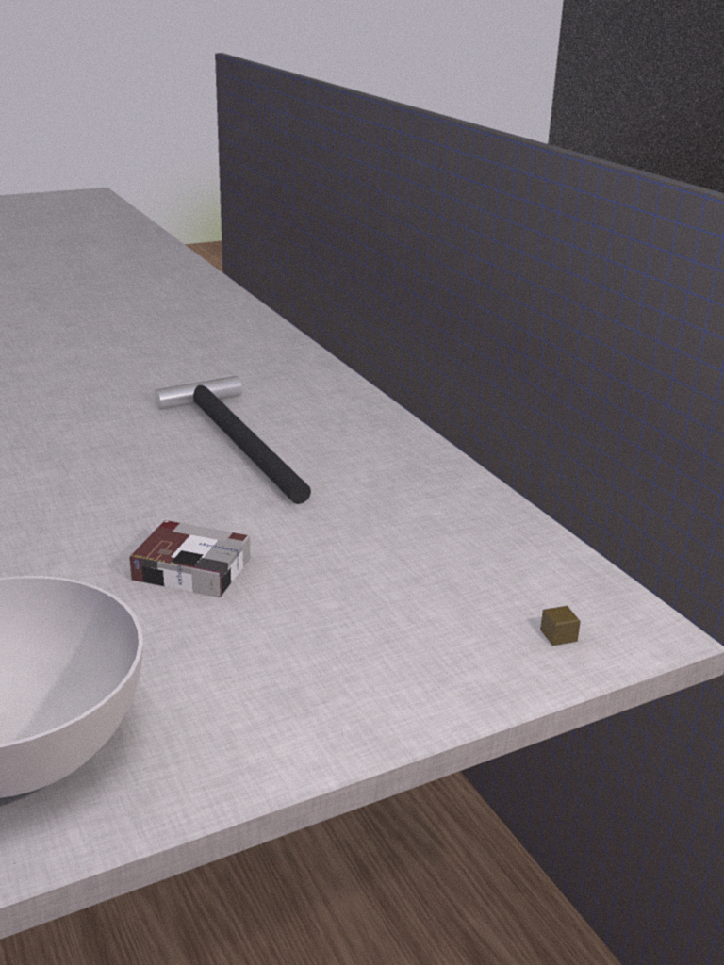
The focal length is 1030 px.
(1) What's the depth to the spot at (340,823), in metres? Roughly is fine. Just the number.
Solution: 1.9
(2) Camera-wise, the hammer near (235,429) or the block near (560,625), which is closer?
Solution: block
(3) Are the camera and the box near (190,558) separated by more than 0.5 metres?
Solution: Yes.
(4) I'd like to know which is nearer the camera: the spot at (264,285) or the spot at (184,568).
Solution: spot at (184,568)
